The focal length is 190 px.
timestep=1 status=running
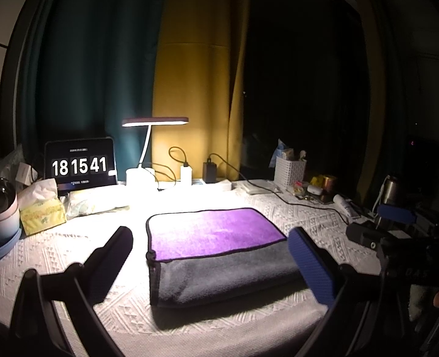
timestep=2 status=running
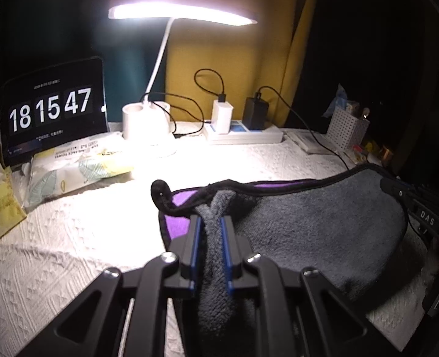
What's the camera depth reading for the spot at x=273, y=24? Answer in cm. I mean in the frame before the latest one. approx. 60.7 cm
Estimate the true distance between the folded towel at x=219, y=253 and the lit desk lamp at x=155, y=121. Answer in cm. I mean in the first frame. approx. 30.9 cm
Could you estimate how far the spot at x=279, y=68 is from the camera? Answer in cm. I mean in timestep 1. approx. 67.0 cm
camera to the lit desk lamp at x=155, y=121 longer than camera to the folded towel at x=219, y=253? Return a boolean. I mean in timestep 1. true
